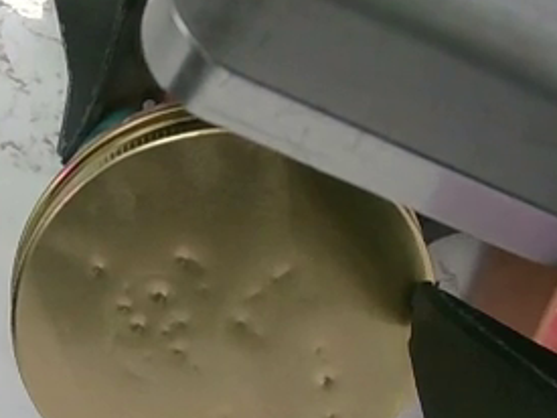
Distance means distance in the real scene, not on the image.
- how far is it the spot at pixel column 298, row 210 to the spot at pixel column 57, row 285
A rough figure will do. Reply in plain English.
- Somewhere around 5 cm.
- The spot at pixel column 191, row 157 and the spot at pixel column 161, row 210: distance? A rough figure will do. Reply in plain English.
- About 1 cm, straight-line.
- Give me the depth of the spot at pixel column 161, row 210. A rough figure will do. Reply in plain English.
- The camera is 14 cm from the spot at pixel column 161, row 210.
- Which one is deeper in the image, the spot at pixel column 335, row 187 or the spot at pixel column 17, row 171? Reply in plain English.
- Probably the spot at pixel column 17, row 171.
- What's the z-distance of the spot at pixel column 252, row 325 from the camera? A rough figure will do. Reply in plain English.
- Around 15 cm.
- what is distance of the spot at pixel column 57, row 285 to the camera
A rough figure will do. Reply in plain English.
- Roughly 14 cm from the viewpoint.
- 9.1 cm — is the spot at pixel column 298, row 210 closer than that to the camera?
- no
